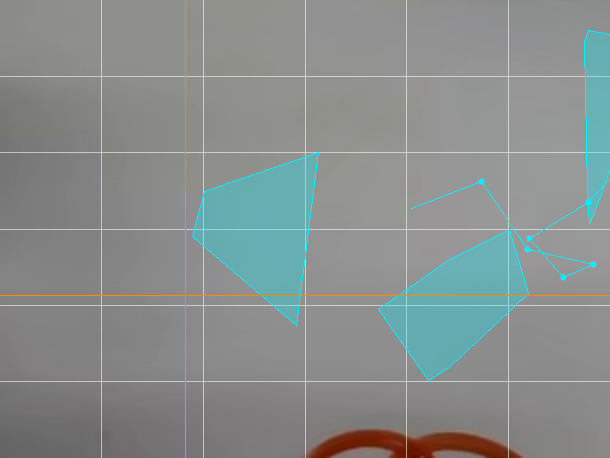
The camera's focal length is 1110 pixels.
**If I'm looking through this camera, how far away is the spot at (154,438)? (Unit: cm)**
30 centimeters.

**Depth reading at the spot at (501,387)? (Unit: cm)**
34 centimeters.

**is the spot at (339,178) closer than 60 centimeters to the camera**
Yes.

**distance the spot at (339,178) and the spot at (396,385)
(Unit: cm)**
9 centimeters.

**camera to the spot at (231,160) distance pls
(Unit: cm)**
40 centimeters.

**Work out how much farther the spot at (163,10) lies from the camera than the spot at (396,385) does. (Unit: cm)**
13 centimeters.

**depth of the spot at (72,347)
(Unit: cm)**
32 centimeters.

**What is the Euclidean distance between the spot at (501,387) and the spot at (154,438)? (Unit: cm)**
11 centimeters.

